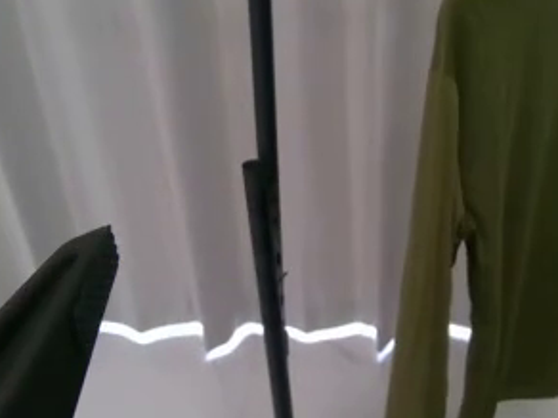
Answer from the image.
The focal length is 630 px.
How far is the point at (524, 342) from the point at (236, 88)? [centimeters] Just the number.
80.8
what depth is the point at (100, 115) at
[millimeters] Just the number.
1312
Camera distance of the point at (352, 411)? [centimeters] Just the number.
129.3
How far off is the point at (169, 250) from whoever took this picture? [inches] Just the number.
57.3
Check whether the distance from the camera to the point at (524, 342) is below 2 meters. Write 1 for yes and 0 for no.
1
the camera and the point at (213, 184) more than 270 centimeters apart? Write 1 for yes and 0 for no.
0
